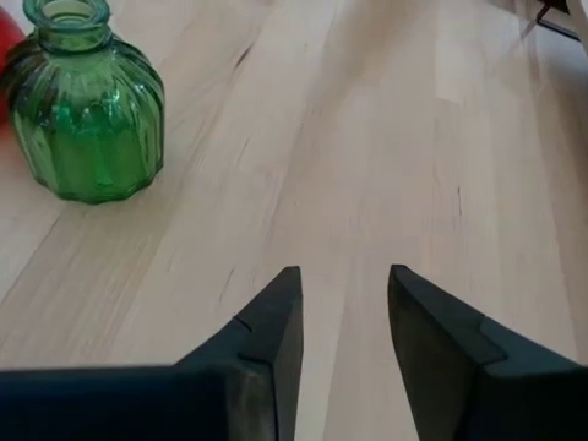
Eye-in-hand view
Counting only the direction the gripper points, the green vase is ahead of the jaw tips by 0.066 meters.
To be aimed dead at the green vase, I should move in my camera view up.
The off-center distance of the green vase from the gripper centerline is 0.097 meters to the left.
